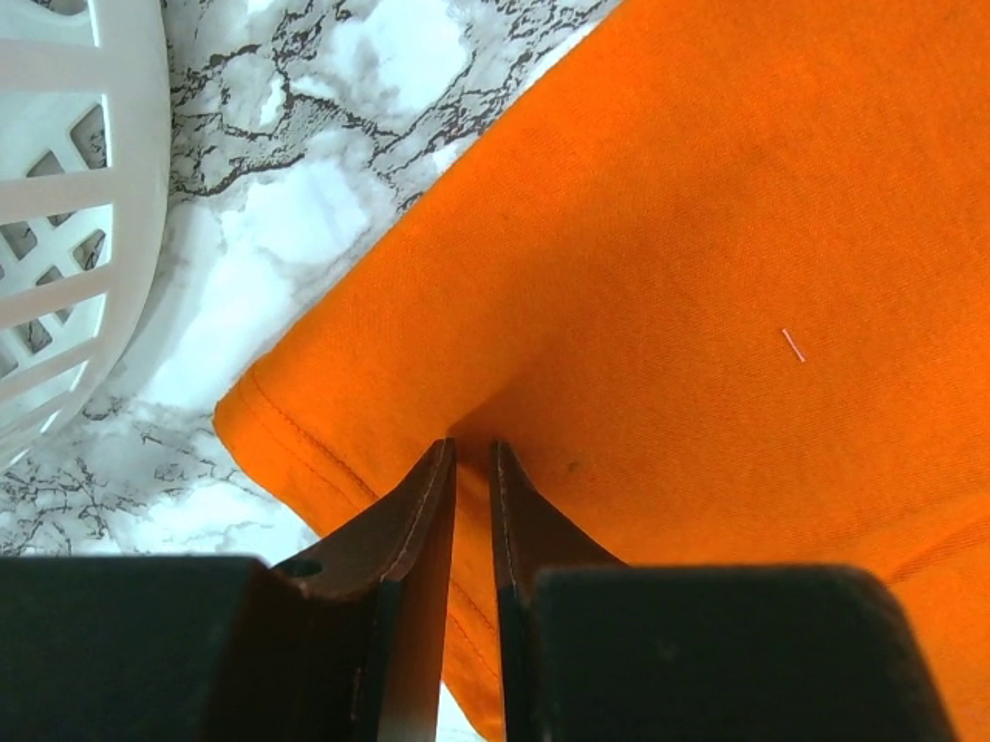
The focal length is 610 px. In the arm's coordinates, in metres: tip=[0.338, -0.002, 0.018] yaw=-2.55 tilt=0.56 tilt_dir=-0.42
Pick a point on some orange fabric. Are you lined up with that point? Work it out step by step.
Orange fabric: pixel (737, 170)
Going straight down, the gripper lands at: (482, 442)
Gap right in the image ≈ 0.052 m
Gap up in the image ≈ 0.067 m
Image right, in the arm's axes = (cos(yaw), sin(yaw)) = (cos(-2.55), sin(-2.55)) = (-0.830, -0.558)
Image up, in the arm's axes = (-sin(yaw), cos(yaw)) = (0.558, -0.830)
Move = gap right × image right + gap up × image up = 0.052 × (-0.830, -0.558) + 0.067 × (0.558, -0.830) = (-0.006, -0.085) m
Target = tip + move = (0.338, -0.002) + (-0.006, -0.085) = (0.332, -0.087) m
Length of the move = √((-0.006)² + (-0.085)²) = 0.085 m
Lined up (within 0.02 m)? 0.085 ≥ 0.02, so no
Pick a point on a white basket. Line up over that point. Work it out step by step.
White basket: pixel (84, 76)
Going straight down, the gripper lands at: (482, 442)
Gap right in the image ≈ -0.058 m
Gap up in the image ≈ 0.084 m
Image right, in the arm's axes = (cos(yaw), sin(yaw)) = (cos(-2.55), sin(-2.55)) = (-0.830, -0.558)
Image up, in the arm's axes = (-sin(yaw), cos(yaw)) = (0.558, -0.830)
Move = gap right × image right + gap up × image up = -0.058 × (-0.830, -0.558) + 0.084 × (0.558, -0.830) = (0.095, -0.037) m
Target = tip + move = (0.338, -0.002) + (0.095, -0.037) = (0.433, -0.039) m
Length of the move = √(0.095² + (-0.037)²) = 0.102 m
Lined up to begin with (within 0.02 m)? 0.102 ≥ 0.02, so no
